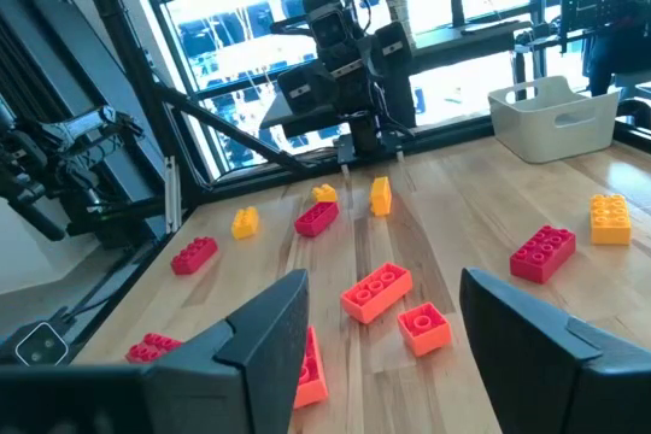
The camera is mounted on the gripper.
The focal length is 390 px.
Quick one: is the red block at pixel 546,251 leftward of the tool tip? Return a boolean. False
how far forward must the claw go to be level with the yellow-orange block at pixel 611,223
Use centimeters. Depth-wise, along the approach, the yellow-orange block at pixel 611,223 lies in front of the fingers by 25.0 cm.
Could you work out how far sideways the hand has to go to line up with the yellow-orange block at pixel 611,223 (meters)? The left/right displacement of the yellow-orange block at pixel 611,223 relative to the tool tip is 0.237 m to the right.
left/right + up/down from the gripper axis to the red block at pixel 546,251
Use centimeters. To center the red block at pixel 546,251 on the tool axis, the gripper moves 16.7 cm to the right and 9.8 cm down.
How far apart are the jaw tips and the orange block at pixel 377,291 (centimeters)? Straight-line range from the fingertips to the orange block at pixel 377,291: 25.6 cm.
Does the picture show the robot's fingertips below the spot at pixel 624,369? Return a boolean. False.
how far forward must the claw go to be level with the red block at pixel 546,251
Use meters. Along the gripper's pointing direction, the red block at pixel 546,251 lies ahead of the fingertips by 0.228 m.
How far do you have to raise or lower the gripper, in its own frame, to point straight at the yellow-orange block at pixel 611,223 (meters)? The gripper's vertical error to the yellow-orange block at pixel 611,223, expressed in its own frame, is 0.079 m down.
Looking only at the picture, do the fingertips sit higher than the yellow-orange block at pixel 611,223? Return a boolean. False.
